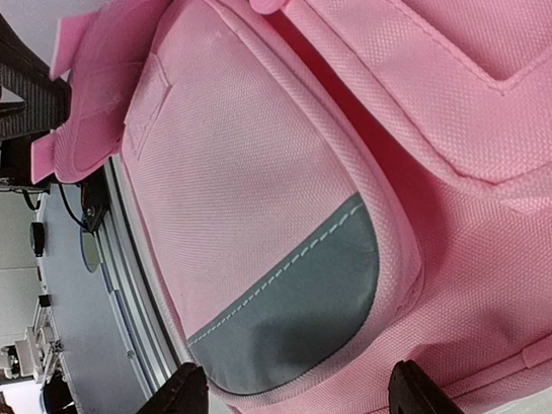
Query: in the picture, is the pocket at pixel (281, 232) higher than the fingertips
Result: Yes
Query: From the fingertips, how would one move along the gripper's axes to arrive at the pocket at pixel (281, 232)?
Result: Left: 0.8cm, up: 4.0cm, forward: 1.7cm
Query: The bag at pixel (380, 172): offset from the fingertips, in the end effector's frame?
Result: Right: 1.6cm, up: 5.9cm, forward: 1.1cm
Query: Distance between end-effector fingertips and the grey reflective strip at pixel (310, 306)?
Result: 2.7cm
